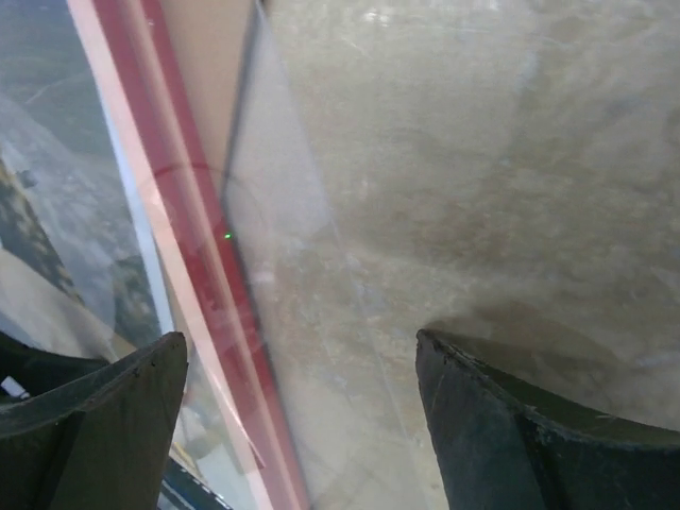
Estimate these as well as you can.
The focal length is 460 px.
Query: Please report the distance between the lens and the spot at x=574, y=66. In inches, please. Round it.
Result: 4 inches
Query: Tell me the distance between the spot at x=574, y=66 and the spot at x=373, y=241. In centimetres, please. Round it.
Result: 7 centimetres
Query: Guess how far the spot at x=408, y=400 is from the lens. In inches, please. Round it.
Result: 7 inches
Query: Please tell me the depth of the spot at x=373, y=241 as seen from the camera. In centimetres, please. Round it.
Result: 15 centimetres
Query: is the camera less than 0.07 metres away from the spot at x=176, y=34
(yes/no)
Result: No
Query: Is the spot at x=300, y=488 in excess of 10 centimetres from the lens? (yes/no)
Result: Yes
